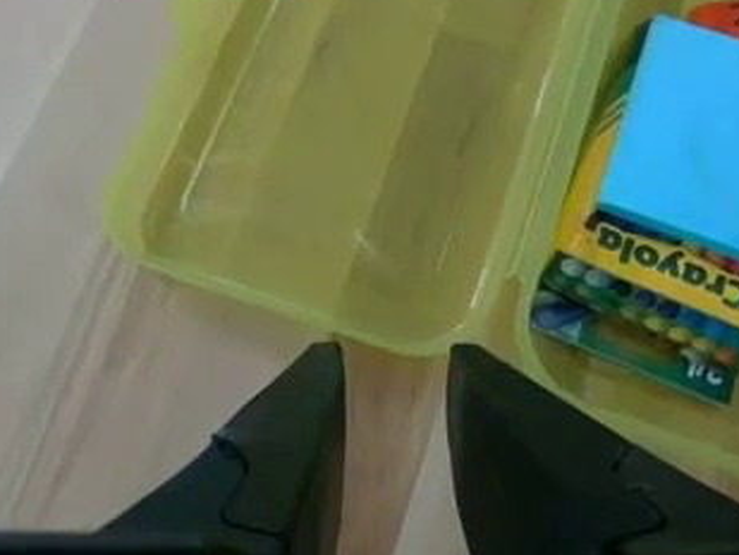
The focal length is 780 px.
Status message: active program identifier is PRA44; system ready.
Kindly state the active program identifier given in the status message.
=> The identifier is PRA44.
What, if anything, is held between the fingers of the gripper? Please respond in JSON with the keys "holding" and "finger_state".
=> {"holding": null, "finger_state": "open"}
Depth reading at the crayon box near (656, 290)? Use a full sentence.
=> The range from the camera to the crayon box near (656, 290) is 9.8in.
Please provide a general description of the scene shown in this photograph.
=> A translucent yellow-green plastic case lies open on a pale, wood-like surface. The section on the right contains a Crayola package with a flat blue item on top of it, while the section on the left appears empty. Two dark gripper fingers extend into view from the bottom of the image.
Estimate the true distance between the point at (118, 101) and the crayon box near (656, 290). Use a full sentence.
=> distance from the point at (118, 101) to the crayon box near (656, 290) is roughly 8.1in
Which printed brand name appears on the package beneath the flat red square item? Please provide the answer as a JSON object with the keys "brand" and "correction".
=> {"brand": "Crayola", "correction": "The flat square item on top of the package is blue, not red."}
